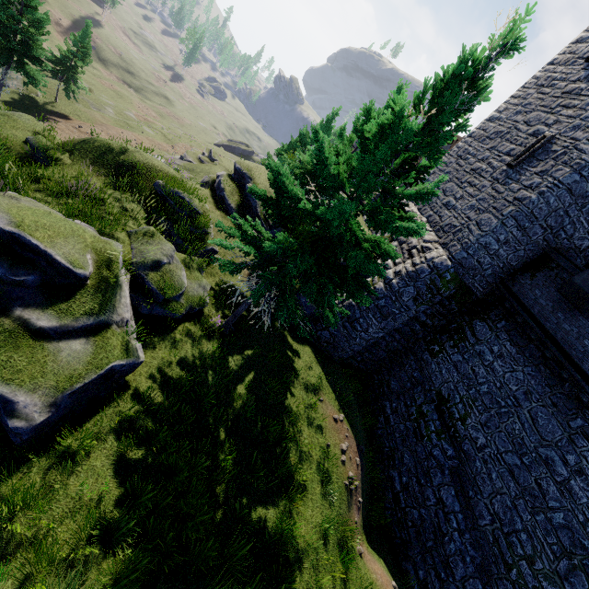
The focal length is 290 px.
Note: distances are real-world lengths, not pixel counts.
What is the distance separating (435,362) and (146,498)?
14.9 meters

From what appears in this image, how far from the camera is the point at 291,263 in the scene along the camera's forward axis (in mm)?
7957

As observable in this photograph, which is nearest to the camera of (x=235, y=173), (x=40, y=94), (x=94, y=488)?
(x=94, y=488)

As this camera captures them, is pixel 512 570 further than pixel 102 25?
No

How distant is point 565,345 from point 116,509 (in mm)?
16248

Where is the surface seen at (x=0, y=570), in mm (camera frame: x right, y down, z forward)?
(-5183, 4859, 5191)

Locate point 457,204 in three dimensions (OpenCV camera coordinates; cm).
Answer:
(927, -509, 1672)

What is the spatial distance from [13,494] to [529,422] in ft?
54.5

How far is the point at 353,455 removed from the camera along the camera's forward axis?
12469mm

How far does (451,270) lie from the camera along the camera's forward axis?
14711 millimetres

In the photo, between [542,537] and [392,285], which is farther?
[392,285]

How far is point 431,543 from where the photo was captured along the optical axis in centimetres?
1206

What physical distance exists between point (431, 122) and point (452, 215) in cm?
1085

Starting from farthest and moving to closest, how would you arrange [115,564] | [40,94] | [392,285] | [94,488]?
[40,94] → [392,285] → [94,488] → [115,564]

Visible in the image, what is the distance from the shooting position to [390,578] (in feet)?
34.8

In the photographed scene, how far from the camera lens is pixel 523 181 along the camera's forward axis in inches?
551

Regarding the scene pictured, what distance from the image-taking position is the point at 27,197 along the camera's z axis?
905cm

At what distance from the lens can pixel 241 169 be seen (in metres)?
22.6

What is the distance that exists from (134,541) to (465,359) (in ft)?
50.4

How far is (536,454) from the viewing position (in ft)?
37.7

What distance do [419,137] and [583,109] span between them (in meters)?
12.5

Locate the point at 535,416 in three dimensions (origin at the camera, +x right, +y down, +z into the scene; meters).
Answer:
(9.85, 4.99, 12.05)

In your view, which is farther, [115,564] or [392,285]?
[392,285]
